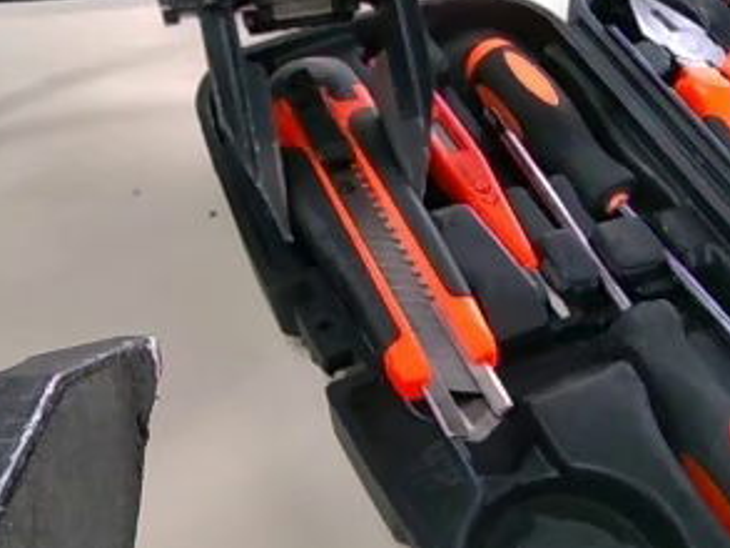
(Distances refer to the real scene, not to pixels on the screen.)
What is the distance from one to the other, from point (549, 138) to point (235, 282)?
4.53 inches

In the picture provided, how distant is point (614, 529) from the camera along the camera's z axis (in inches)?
9.64

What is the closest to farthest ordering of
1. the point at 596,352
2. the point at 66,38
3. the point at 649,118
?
the point at 596,352, the point at 649,118, the point at 66,38

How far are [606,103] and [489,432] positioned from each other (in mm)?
139

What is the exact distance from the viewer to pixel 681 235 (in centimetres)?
30.3

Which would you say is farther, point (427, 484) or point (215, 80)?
point (215, 80)

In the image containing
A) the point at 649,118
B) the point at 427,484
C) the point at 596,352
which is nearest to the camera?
the point at 427,484

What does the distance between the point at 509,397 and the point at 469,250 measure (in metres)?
0.050

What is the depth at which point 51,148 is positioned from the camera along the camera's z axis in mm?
344

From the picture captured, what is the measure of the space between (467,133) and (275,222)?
0.244 feet

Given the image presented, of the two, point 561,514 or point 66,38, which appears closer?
point 561,514

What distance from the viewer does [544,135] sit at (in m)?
0.331

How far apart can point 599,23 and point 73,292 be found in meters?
0.207

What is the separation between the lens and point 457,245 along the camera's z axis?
29.7 centimetres

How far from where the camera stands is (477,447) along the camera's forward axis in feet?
0.837

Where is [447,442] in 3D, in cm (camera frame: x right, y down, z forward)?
(2.2, 4.4, 25.4)

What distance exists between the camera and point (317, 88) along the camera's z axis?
0.323 m

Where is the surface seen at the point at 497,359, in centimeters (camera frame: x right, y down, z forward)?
(3.7, 2.4, 27.3)

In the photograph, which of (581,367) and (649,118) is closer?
(581,367)

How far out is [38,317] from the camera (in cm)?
29.8

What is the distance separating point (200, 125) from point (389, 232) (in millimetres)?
99

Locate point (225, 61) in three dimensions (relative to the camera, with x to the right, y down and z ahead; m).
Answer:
(-0.040, -0.062, 0.291)

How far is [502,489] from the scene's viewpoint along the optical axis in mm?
250
